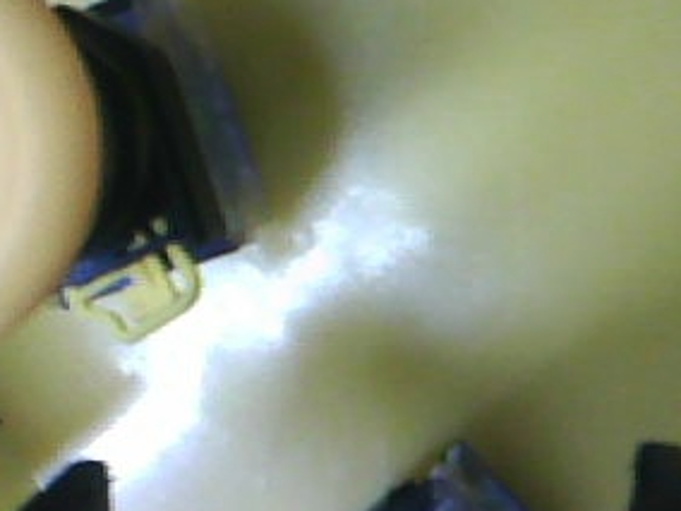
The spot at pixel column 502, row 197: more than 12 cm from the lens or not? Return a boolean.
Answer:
true
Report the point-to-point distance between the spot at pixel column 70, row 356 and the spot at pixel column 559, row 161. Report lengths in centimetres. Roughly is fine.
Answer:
Just about 8 cm.
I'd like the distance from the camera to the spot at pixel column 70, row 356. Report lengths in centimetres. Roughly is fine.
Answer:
It's about 18 cm away.
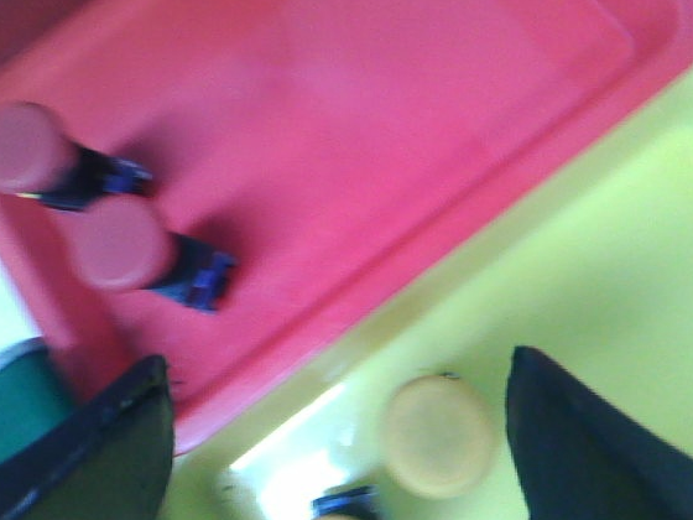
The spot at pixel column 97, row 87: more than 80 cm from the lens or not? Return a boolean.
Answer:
false
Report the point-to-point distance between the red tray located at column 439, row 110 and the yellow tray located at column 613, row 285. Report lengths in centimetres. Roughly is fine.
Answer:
Just about 11 cm.
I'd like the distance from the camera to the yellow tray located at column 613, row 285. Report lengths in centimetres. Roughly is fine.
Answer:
It's about 27 cm away.
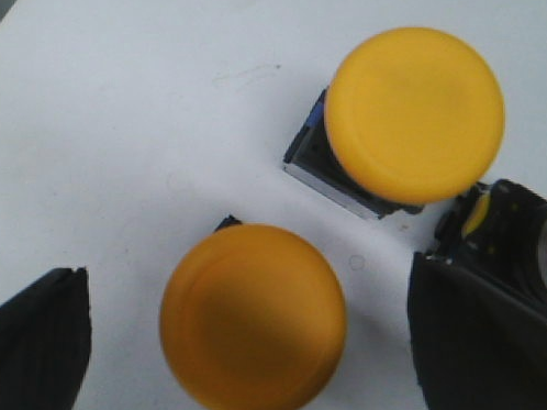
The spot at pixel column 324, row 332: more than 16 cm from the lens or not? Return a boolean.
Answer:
false
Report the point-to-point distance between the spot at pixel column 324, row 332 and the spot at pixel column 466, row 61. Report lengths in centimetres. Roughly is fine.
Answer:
Just about 7 cm.
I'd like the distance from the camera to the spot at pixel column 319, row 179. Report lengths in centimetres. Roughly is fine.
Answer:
It's about 17 cm away.
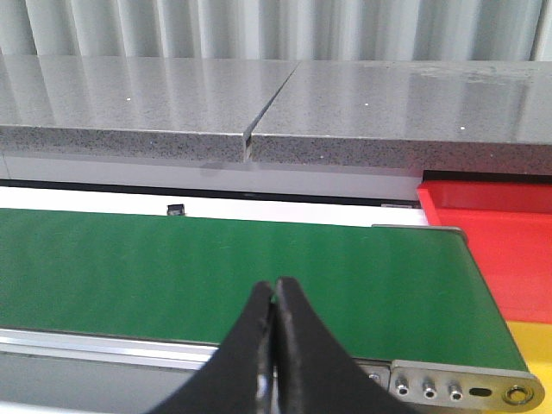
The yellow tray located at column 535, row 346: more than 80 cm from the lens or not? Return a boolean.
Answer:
false
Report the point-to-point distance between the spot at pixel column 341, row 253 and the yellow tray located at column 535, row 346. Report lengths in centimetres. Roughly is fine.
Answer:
Just about 16 cm.
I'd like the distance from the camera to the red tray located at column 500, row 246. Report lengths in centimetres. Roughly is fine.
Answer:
It's about 47 cm away.
